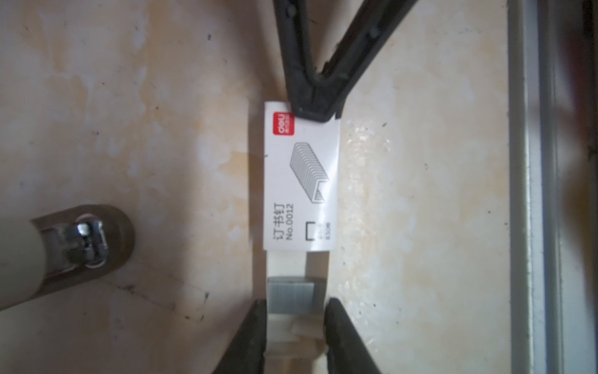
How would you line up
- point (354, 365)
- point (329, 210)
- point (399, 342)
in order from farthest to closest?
point (399, 342) > point (329, 210) > point (354, 365)

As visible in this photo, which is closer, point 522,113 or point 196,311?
point 196,311

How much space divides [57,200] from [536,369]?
0.779 feet

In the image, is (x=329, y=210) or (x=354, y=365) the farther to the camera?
(x=329, y=210)

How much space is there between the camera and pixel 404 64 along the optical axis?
0.116 m

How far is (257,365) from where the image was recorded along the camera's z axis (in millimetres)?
76

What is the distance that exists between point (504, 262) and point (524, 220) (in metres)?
0.024

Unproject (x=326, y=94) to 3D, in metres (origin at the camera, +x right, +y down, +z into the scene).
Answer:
(0.010, -0.030, 0.077)

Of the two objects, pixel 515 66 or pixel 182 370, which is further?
pixel 515 66

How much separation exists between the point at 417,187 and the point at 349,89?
0.065 metres

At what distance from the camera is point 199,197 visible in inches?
3.93

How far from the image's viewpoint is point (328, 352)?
78 millimetres

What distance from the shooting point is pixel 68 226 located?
0.079 m

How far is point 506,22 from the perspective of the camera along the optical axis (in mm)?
126

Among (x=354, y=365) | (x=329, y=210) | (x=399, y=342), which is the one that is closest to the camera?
(x=354, y=365)

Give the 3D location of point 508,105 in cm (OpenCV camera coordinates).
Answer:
(11.4, -4.1, 12.3)

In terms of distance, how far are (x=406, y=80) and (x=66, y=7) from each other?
160 mm

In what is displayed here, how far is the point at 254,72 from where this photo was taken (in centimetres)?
10.5

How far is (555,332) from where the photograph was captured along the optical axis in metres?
0.119

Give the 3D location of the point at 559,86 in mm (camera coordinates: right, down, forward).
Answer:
(146, -53, 127)

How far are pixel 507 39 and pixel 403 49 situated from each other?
6.3 cm

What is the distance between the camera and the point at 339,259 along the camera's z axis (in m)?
0.107

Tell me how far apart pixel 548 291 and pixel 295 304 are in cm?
13.5
